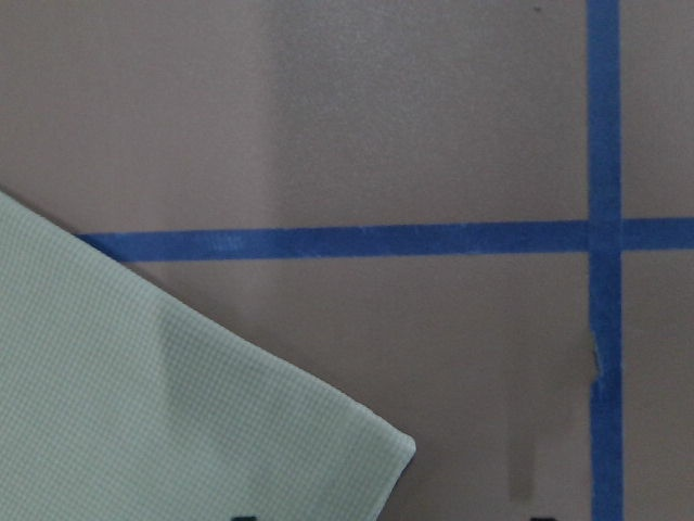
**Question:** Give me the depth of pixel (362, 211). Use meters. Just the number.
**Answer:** 0.16

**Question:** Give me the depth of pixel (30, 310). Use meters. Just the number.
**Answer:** 0.17

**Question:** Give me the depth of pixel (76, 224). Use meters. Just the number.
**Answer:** 0.17

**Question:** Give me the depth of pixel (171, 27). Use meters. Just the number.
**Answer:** 0.17

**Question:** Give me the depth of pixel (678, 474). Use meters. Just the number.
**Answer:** 0.16

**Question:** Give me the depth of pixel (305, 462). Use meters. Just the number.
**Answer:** 0.16

